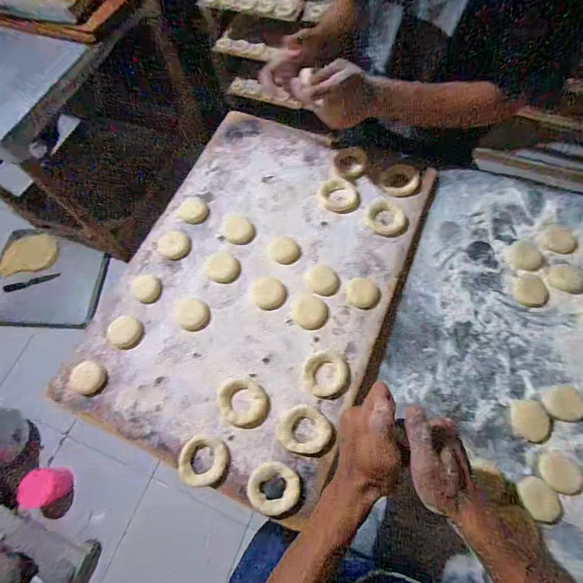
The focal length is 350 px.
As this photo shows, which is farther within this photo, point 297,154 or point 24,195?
point 297,154

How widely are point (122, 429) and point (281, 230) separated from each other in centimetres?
38.7

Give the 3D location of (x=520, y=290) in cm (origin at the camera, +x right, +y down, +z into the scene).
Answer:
(36.0, -0.2, 54.9)

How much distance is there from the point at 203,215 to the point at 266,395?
0.33 m

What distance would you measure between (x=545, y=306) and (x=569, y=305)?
1.40 inches

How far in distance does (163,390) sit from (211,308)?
0.14 m

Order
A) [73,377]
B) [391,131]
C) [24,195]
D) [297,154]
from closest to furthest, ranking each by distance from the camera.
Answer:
[24,195]
[73,377]
[391,131]
[297,154]

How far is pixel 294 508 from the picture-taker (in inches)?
17.35

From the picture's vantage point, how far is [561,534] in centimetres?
42.9

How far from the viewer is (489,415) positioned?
1.605ft

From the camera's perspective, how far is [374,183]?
628 millimetres

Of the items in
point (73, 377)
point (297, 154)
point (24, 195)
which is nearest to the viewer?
point (24, 195)

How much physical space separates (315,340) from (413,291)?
180 millimetres

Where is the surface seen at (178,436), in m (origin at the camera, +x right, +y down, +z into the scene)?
(-0.155, 0.200, 0.479)

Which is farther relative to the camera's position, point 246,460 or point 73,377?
point 73,377

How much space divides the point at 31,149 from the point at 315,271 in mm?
419

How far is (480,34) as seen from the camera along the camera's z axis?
524mm

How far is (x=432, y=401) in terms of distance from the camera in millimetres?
500

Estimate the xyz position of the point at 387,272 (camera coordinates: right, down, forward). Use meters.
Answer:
(0.156, -0.032, 0.566)

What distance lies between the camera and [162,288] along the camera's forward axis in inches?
22.53

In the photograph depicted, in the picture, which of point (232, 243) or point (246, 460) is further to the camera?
point (232, 243)

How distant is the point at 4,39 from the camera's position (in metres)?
0.43

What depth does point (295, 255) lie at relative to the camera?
0.58 meters
